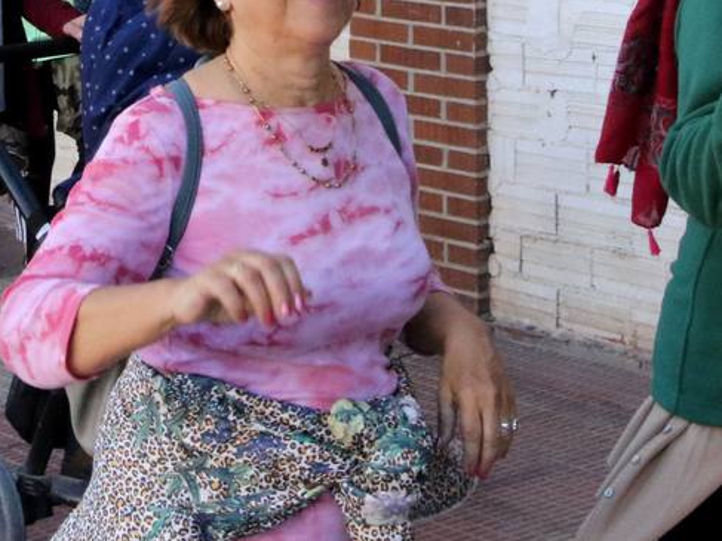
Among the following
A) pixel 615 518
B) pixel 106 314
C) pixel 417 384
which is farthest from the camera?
pixel 417 384

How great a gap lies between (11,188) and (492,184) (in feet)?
9.10

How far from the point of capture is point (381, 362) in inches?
123

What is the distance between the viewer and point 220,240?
118 inches

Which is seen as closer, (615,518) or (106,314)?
(106,314)

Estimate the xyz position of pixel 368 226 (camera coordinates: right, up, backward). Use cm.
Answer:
(1, 6, -309)

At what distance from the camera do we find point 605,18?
724cm

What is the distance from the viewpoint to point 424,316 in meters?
3.22

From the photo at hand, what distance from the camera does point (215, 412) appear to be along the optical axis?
2992mm

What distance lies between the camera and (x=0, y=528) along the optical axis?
528 cm

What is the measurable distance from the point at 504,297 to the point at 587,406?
3.13ft

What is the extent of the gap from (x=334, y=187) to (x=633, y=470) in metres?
0.65

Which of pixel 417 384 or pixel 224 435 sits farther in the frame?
pixel 417 384

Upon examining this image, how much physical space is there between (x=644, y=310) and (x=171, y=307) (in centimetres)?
473

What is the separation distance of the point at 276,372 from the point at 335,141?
31cm

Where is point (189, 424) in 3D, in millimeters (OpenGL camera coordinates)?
(-214, -192, -2980)

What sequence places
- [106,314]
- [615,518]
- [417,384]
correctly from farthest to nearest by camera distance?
1. [417,384]
2. [615,518]
3. [106,314]

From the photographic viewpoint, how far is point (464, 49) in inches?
302

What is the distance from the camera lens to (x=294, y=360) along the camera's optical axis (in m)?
3.04

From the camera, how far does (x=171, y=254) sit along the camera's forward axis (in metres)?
3.00

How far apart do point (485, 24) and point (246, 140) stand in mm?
4717

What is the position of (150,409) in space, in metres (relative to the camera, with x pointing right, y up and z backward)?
(-0.26, -0.17, -3.00)
